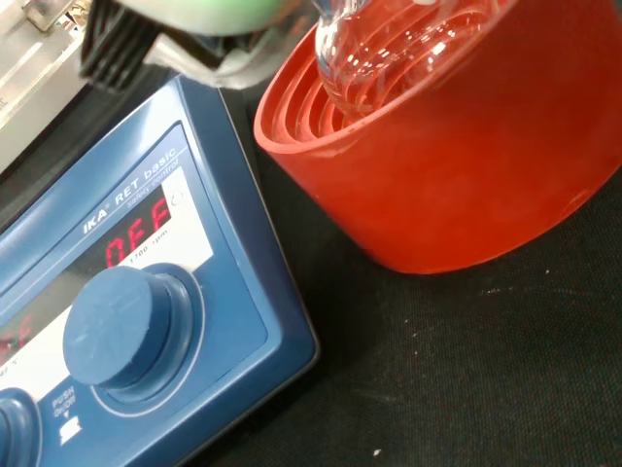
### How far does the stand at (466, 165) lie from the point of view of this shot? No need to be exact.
13 centimetres

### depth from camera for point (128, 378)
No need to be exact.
14 centimetres

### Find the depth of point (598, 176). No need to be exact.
14 centimetres

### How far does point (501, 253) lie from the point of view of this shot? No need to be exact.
14 centimetres

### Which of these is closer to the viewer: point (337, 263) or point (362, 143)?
Point (362, 143)

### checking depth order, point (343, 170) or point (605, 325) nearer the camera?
Point (605, 325)

